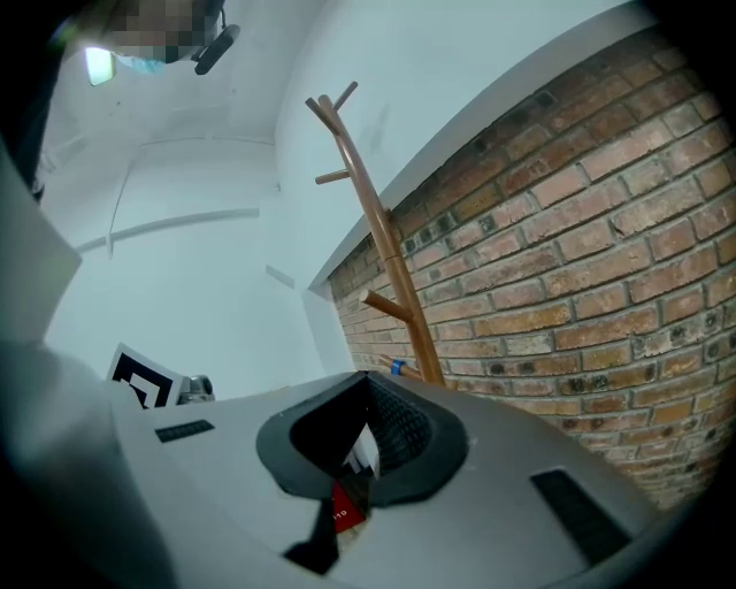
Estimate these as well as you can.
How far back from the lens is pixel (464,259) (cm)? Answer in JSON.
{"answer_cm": 40.7}

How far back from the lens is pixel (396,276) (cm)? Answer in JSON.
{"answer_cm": 25.2}

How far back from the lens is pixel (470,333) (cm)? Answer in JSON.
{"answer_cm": 42.3}

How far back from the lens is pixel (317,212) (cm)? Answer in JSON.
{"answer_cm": 72.1}

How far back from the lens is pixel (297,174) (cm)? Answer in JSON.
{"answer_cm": 87.7}

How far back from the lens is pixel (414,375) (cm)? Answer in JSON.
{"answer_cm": 25.6}

